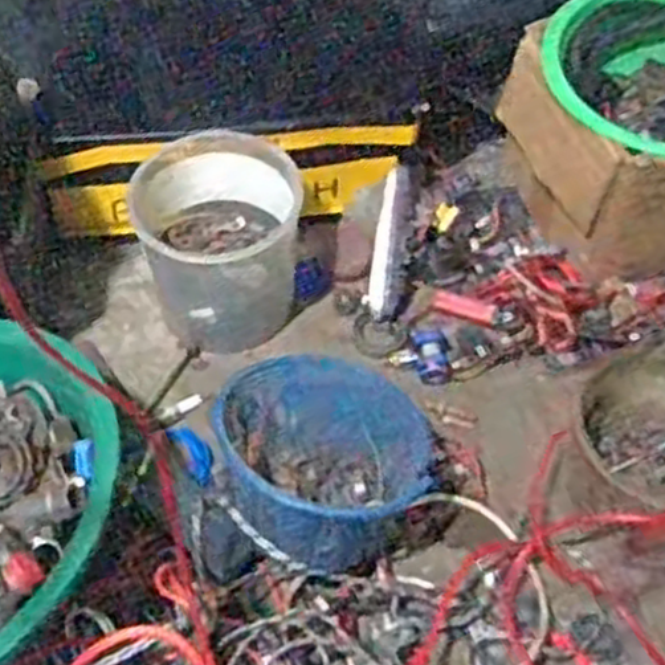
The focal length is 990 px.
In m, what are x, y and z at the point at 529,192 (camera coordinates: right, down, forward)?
(0.212, -0.155, 1.094)

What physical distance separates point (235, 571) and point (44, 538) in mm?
184

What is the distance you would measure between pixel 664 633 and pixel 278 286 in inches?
17.60

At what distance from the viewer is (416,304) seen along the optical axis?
1.02m

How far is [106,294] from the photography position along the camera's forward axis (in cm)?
101.5

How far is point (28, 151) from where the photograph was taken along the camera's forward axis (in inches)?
37.07

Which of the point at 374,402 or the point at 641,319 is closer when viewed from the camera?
the point at 374,402

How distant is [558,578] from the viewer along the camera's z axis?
0.87m

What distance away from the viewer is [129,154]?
97.1 centimetres

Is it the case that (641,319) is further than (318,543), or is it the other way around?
(641,319)

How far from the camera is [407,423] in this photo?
35.23 inches

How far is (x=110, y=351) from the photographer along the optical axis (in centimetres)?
101.8

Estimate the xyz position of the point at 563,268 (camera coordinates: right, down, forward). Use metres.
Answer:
(0.228, -0.067, 1.015)

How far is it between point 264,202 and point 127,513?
0.37 m

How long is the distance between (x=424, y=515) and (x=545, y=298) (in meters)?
0.25

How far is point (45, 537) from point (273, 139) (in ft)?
1.47

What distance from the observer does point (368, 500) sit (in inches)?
34.64

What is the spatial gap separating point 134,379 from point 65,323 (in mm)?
92

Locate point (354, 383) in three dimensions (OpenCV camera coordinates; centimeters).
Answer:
(1.8, 4.4, 91.5)

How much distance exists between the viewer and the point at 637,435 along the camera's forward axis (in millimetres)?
910
